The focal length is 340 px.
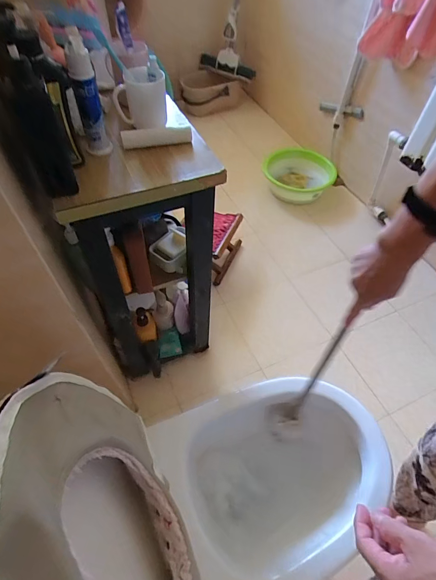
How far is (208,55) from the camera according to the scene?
2115 mm

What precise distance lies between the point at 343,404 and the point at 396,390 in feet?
1.719

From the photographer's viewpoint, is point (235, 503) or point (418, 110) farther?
point (418, 110)

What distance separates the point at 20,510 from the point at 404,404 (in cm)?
114.2

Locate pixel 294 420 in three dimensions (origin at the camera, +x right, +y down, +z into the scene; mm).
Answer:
(162, 275, 720)

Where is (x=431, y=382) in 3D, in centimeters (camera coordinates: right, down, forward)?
(70.7, 30.8, 112.9)

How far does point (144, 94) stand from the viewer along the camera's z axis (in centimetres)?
62.1

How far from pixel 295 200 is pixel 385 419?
0.950m

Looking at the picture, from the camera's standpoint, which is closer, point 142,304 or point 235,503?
point 235,503

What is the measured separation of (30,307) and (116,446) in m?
0.444

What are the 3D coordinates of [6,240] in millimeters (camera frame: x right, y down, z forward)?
(-413, -97, 666)

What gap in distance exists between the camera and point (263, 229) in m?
1.489

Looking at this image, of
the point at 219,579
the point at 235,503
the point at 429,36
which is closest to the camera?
the point at 219,579

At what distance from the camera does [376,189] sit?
1.401 meters

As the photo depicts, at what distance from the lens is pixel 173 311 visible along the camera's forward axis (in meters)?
1.077

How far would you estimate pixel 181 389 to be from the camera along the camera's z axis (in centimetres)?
110.0

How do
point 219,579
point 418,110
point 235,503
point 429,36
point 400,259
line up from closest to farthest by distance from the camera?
1. point 400,259
2. point 219,579
3. point 235,503
4. point 429,36
5. point 418,110

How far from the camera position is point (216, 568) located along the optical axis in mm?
524

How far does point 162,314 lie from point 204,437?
1.381 feet

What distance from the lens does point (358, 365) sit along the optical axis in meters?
1.118

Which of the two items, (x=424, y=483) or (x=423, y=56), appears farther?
(x=423, y=56)

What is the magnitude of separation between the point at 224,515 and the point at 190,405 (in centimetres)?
42.5

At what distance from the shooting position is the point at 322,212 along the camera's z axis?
1.551 meters
